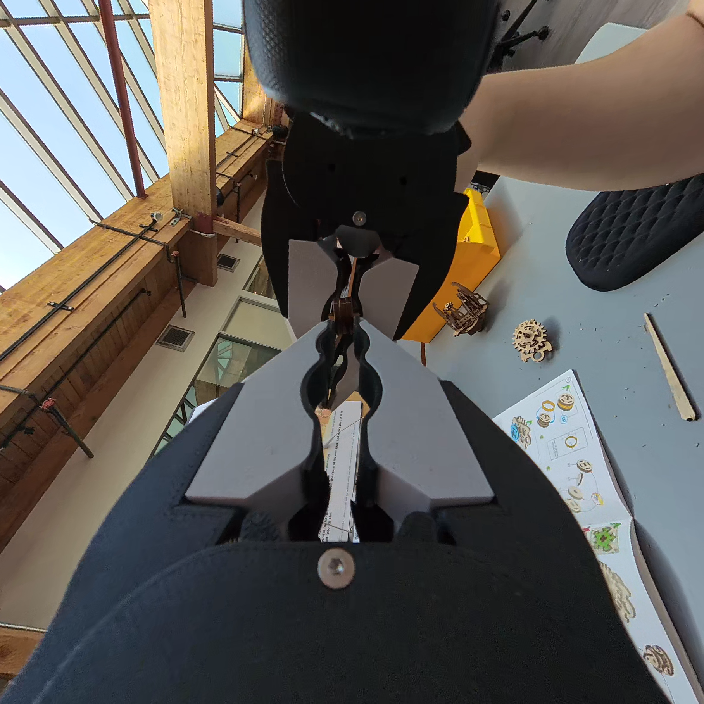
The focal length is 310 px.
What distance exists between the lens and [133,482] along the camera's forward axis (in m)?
0.067

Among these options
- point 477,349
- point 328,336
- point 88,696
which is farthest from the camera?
point 477,349

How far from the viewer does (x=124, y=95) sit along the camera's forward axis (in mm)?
3665

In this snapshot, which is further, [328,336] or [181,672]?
[328,336]

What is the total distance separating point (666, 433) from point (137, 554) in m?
0.358

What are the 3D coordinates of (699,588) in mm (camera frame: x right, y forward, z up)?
(235, 217, -159)

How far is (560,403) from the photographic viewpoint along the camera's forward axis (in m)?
0.362

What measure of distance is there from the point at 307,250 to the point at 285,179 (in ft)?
0.101

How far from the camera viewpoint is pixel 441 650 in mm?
42

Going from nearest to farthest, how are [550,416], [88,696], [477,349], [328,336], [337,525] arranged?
1. [88,696]
2. [328,336]
3. [550,416]
4. [337,525]
5. [477,349]

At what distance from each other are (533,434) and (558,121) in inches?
12.76

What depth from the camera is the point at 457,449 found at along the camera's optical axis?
7.5cm

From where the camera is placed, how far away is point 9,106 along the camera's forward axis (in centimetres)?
327.5

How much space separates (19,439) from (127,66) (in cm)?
548.1

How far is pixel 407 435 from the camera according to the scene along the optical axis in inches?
3.07

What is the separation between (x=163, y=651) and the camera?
0.042 metres

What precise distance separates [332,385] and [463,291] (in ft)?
1.443

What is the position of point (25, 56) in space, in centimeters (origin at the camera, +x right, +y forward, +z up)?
(-377.3, 352.4, 343.2)

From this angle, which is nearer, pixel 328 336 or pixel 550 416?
pixel 328 336

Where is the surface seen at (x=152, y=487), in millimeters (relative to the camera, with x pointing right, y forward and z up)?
(-43, 66, -29)

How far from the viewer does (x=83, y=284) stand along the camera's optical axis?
3371mm

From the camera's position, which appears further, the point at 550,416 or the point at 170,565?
the point at 550,416

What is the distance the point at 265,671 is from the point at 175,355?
211.30 inches
